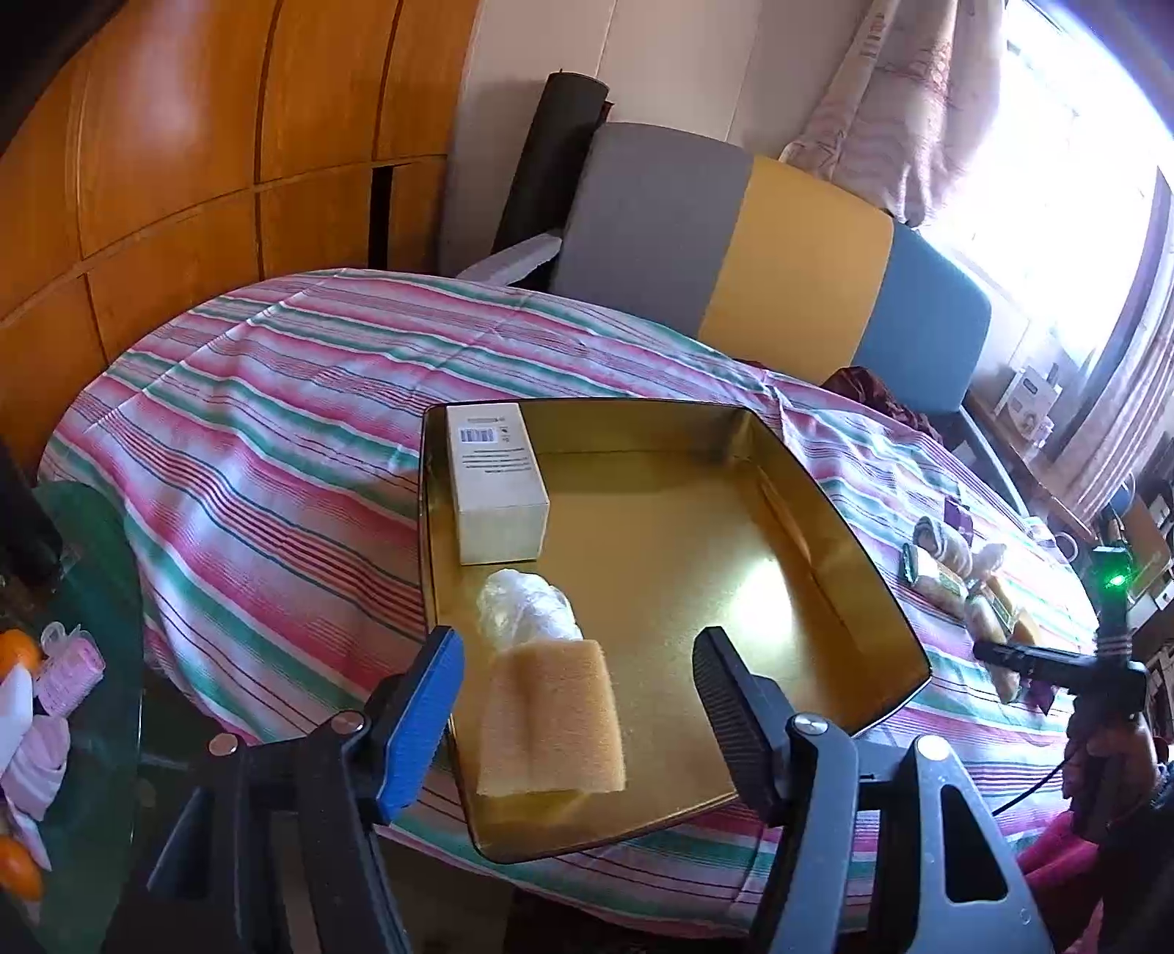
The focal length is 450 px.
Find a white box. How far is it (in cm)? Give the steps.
Position in the image: (496, 481)
Edge pixels: (451, 487), (542, 477)
Size in pixels = √((542 - 451)² + (487 - 477)²) = 92 px
Actual size ≈ 5.3 cm
Distance = focal length · actual size / size in pixels = 450 · 5.3 / 92 = 25.9 cm
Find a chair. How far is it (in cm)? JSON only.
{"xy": [771, 243], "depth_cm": 82.4}
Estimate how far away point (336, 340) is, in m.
0.437
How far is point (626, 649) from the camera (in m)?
0.254
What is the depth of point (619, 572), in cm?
29.2
